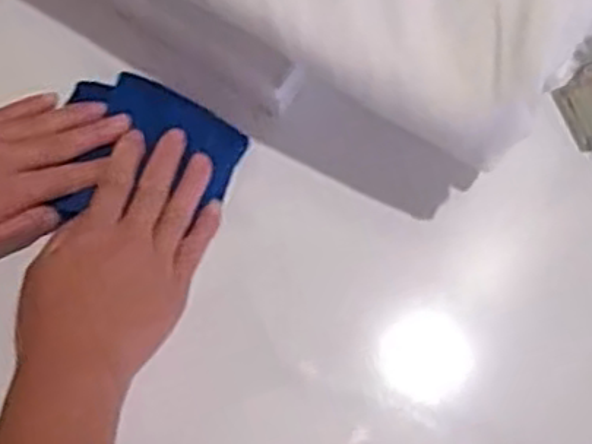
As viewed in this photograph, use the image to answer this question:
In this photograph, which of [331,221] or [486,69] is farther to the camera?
[331,221]

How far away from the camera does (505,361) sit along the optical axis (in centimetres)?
52.6

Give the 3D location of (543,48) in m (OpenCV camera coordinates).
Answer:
(0.118, -0.083, 0.426)

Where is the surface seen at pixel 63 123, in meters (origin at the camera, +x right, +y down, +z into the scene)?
(-0.138, -0.058, 0.521)

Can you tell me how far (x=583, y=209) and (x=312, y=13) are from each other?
226mm

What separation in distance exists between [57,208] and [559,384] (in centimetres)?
31.1

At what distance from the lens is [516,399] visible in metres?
0.520

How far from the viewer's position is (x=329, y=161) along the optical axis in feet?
1.790

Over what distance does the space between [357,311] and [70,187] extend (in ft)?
0.607

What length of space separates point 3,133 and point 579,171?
1.133 feet

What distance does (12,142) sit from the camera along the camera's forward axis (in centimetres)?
50.5

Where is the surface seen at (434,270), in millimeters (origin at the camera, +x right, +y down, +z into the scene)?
(84, 30, 538)

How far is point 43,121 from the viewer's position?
0.518 metres

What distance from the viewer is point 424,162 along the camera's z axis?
542mm

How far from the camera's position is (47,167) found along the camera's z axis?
1.657ft

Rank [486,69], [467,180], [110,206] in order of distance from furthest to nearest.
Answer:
1. [467,180]
2. [110,206]
3. [486,69]

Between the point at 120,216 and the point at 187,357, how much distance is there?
9.7 centimetres

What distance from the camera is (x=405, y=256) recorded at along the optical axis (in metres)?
0.539

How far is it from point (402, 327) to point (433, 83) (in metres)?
0.169

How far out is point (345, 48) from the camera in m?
0.425

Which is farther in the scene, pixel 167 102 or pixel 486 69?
pixel 167 102

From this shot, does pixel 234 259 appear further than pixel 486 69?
Yes

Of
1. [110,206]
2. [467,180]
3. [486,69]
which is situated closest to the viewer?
[486,69]
